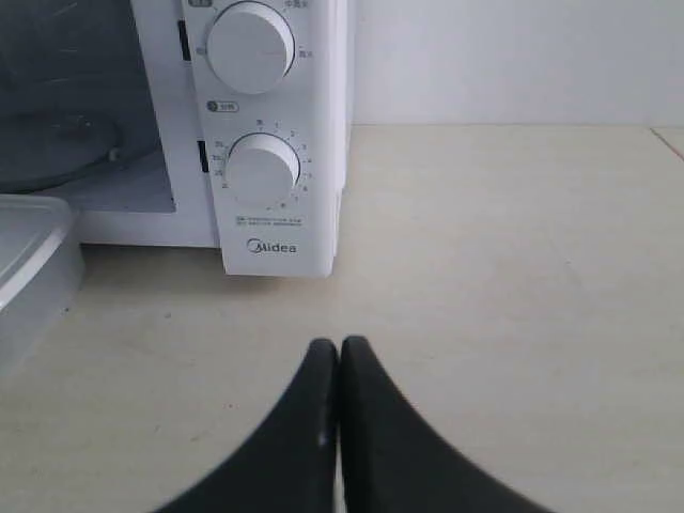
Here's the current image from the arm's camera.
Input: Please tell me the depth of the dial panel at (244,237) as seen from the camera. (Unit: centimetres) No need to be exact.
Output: Approximately 37 cm
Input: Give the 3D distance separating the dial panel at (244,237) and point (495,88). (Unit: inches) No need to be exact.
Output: Approximately 15 in
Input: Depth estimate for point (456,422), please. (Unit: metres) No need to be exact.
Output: Approximately 0.30 m
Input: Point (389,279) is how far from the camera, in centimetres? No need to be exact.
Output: Approximately 41 cm
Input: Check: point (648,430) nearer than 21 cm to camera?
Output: Nope
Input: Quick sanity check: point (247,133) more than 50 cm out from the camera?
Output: Nope
